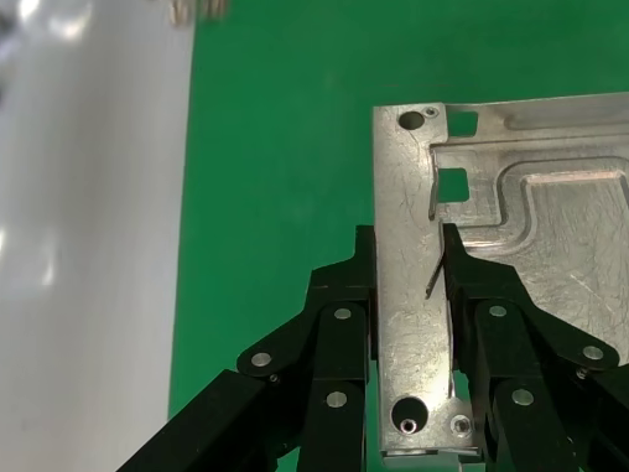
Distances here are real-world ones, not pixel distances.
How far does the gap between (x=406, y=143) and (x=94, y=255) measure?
0.949 ft

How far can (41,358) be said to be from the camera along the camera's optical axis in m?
0.38

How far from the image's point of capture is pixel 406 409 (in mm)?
131

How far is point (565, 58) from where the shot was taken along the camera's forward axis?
0.25 metres

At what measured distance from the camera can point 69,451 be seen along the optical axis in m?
0.35

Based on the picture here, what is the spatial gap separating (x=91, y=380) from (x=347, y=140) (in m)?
0.23

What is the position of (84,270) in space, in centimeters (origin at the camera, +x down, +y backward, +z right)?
(2.4, -39.0, -15.7)

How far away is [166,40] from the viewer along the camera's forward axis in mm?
441

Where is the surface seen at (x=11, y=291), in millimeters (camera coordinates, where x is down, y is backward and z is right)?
(40, -410, -216)

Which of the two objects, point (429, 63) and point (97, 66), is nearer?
point (429, 63)

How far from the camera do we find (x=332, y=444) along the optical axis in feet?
0.29

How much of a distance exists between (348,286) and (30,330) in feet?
1.09

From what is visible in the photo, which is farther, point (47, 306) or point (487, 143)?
point (47, 306)

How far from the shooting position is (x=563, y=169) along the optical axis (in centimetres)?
18.7

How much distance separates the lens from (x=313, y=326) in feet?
0.40

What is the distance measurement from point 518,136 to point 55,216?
35.0 cm

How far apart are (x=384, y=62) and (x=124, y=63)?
25.9 centimetres

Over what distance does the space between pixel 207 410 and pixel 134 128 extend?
36.1cm

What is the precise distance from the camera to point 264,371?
0.11m

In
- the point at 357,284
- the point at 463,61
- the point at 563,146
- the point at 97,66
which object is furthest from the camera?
the point at 97,66

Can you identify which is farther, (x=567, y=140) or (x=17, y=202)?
(x=17, y=202)

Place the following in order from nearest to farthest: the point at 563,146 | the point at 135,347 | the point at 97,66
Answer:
the point at 563,146, the point at 135,347, the point at 97,66

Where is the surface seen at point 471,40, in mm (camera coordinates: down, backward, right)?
(-100, -267, 80)
